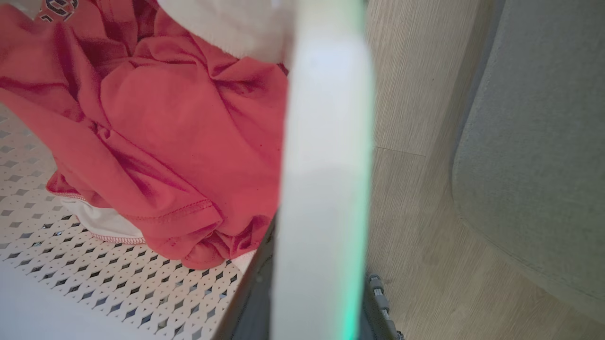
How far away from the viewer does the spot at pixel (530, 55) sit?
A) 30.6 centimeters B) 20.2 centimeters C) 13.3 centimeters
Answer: B
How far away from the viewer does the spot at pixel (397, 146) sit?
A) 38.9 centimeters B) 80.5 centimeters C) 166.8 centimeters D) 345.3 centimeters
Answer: A
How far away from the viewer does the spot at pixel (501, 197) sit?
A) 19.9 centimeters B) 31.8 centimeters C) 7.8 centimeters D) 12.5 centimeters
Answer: A
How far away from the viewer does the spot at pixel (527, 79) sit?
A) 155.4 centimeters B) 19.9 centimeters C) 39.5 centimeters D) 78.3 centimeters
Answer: B
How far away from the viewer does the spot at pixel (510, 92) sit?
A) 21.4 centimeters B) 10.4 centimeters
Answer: A
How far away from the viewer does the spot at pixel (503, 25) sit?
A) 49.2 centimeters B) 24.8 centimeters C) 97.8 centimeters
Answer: B
